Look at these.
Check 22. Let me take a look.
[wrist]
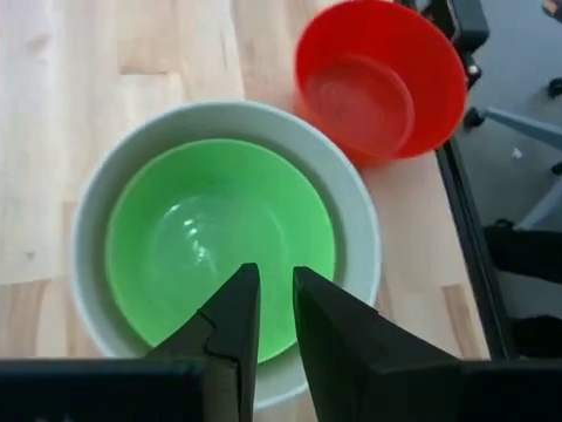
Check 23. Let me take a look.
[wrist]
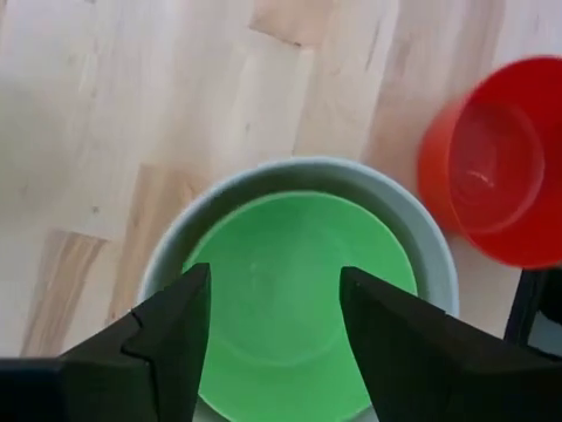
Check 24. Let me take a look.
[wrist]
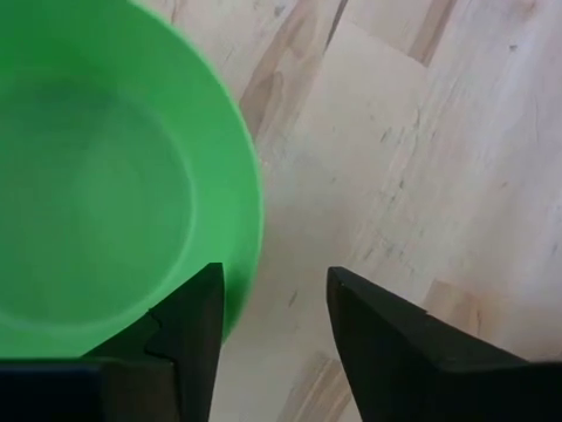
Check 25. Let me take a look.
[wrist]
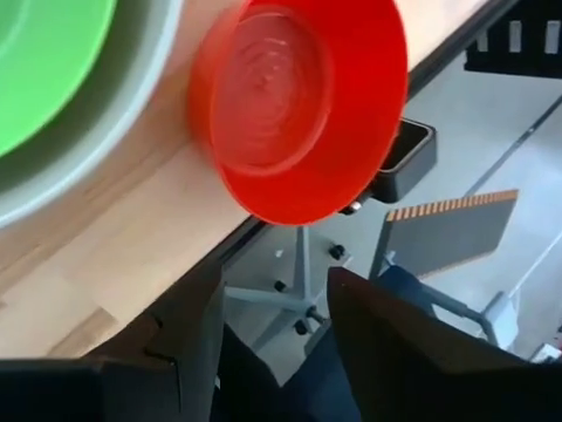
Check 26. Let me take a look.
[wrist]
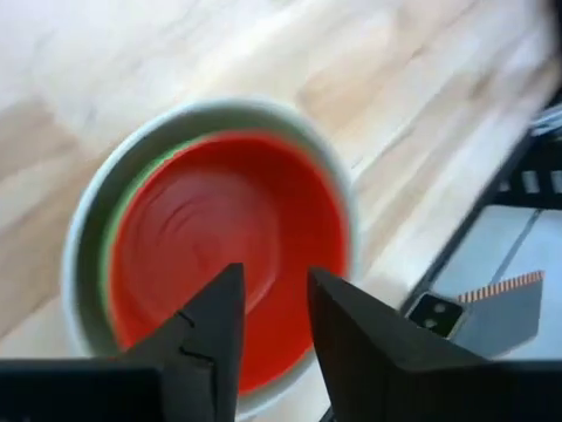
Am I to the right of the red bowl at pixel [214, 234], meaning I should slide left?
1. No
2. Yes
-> 2
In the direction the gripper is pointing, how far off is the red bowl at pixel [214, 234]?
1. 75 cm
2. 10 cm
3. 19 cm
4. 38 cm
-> 2
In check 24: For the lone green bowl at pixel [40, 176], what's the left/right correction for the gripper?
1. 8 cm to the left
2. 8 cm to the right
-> 1
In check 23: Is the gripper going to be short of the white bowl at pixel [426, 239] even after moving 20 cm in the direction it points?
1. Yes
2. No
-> 2
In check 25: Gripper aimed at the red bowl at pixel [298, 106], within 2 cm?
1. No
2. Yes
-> 1
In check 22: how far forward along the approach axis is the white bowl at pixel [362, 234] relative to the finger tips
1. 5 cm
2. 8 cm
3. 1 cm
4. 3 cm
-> 2
